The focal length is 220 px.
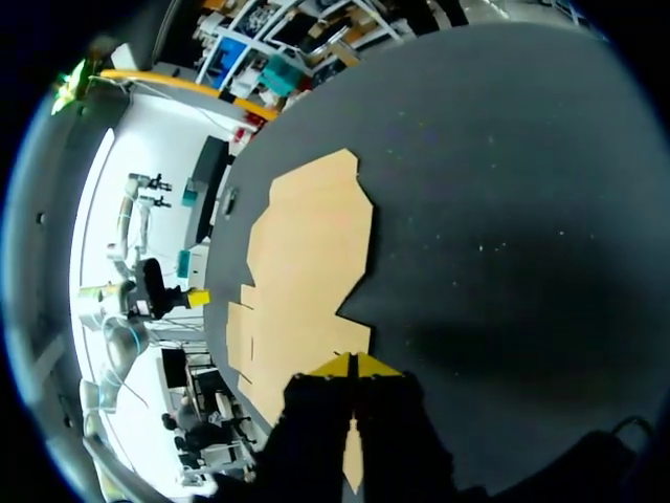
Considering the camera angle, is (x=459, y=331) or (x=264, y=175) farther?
(x=264, y=175)

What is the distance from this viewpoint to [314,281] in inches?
9.29

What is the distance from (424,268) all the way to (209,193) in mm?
1374

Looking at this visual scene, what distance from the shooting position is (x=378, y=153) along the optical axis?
0.660 ft

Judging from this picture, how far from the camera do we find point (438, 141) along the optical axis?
157 mm

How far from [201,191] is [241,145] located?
2304 millimetres

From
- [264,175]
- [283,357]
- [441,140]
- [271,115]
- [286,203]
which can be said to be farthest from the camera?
[271,115]

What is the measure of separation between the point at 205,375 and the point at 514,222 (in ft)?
9.278

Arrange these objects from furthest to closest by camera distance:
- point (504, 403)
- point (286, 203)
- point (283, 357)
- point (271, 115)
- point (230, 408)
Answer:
point (230, 408) → point (271, 115) → point (286, 203) → point (283, 357) → point (504, 403)

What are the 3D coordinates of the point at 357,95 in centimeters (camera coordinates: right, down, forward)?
(1.0, -24.6, 24.1)

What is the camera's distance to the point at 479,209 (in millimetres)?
132

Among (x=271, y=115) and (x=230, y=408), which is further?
(x=230, y=408)

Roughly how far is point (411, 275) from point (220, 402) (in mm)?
2343

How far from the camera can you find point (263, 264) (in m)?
0.327

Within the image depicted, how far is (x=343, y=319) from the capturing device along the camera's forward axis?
0.201 metres

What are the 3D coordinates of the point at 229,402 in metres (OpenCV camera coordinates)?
(-1.214, 1.346, 1.662)

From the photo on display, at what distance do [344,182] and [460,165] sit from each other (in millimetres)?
124

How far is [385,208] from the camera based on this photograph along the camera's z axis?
0.187m

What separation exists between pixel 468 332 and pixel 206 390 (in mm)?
2751

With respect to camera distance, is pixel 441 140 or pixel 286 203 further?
pixel 286 203

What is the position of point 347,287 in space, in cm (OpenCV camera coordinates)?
(-0.3, 1.7, 20.2)

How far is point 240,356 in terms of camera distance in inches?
14.30

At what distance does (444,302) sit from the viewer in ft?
0.469
